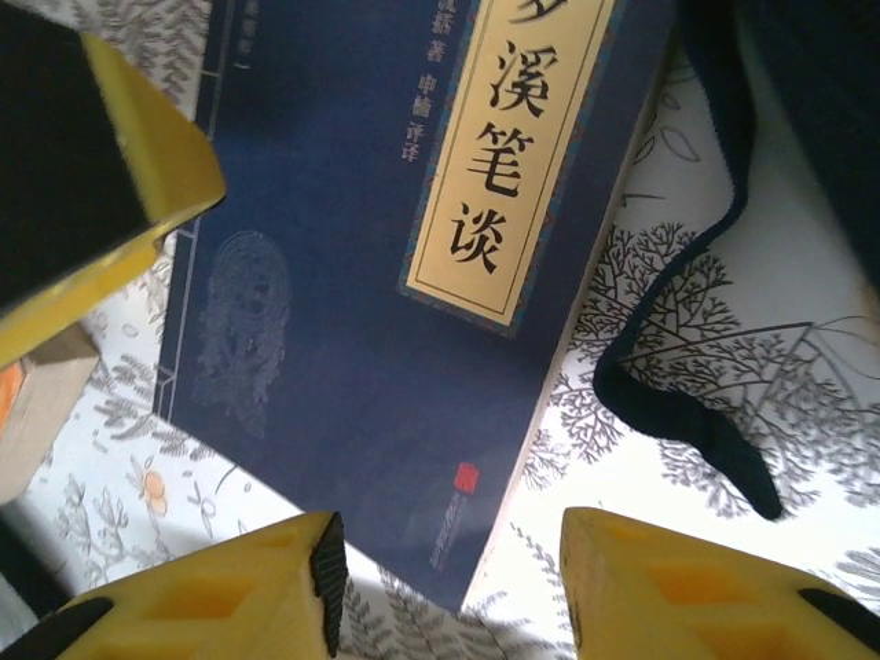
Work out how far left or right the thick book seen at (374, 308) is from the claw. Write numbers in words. Left: two centimetres
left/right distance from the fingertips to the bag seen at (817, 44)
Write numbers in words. Right: seven centimetres
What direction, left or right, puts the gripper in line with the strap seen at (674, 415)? Right
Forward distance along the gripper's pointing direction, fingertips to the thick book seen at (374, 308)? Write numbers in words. Six centimetres
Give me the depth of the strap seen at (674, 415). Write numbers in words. Twelve centimetres
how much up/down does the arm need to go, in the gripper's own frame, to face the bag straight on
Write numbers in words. Up: eight centimetres
